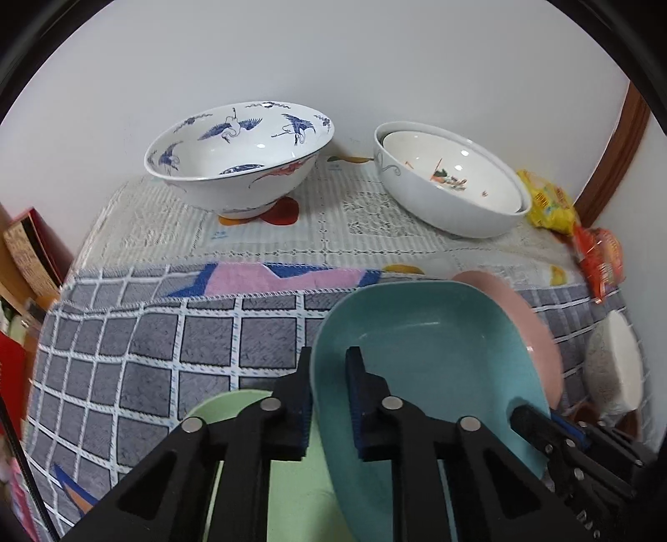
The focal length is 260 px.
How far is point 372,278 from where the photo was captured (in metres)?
0.19

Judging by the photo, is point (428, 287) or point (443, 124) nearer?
point (428, 287)

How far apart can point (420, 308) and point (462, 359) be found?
43 millimetres

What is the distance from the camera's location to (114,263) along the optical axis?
0.624 ft

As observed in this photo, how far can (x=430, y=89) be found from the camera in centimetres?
24.6

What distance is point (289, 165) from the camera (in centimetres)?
16.7

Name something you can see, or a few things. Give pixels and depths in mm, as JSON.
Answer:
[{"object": "teal plate", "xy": [425, 375], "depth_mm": 132}, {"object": "blue-crane bowl", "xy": [242, 158], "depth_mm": 262}, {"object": "green plate", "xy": [292, 492], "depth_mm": 113}, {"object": "pink plate", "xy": [530, 325], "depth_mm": 171}]

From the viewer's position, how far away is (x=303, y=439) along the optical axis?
0.220 feet

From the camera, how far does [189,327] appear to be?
0.515 ft

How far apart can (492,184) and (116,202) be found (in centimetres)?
50.5

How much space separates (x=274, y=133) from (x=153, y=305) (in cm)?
22.8

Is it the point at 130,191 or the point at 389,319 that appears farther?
the point at 130,191

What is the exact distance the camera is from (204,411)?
0.12 m

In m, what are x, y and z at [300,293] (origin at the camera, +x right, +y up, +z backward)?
(-0.020, -0.002, -0.178)

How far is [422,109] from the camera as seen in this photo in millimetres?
273

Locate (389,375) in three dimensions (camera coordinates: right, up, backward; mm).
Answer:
(32, -46, -130)

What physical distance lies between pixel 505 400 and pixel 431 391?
55 mm

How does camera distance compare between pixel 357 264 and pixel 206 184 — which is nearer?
pixel 206 184
